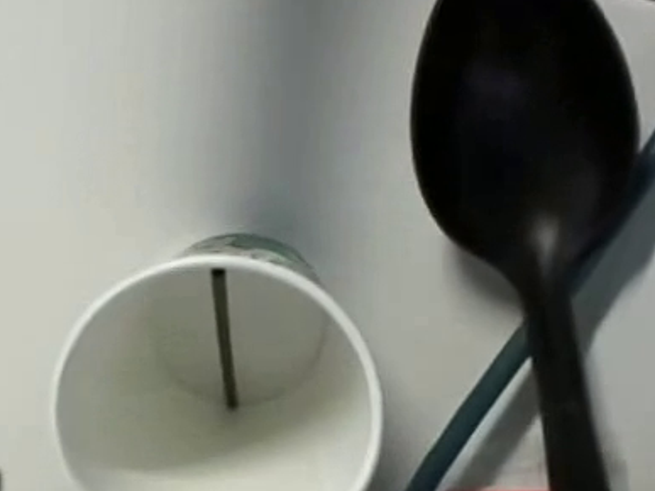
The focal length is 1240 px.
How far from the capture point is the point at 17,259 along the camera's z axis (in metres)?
0.432

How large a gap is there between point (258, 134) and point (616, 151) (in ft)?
0.368

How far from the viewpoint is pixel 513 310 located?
437mm

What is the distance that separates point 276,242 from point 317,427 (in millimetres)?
73

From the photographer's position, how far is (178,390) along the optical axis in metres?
0.427

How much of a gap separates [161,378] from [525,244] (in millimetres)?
126

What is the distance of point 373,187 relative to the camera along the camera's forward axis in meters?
0.428

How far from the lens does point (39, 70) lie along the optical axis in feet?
1.375

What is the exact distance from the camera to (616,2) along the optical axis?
417mm

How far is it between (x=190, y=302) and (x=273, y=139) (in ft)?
0.232

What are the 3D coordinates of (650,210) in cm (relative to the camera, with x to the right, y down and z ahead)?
(10.2, -1.0, 43.1)

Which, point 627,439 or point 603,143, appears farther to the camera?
point 627,439

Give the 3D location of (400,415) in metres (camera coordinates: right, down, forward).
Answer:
(0.025, 0.060, 0.444)

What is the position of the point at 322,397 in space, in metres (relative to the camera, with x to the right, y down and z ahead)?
(-0.002, 0.048, 0.397)

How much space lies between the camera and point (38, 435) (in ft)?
1.458

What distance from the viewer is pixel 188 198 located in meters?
0.428

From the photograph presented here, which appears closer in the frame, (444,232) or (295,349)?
(444,232)

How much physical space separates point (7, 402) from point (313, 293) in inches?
6.78

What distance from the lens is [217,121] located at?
1.388 ft

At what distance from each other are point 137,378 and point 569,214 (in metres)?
0.141

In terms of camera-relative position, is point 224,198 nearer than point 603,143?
No
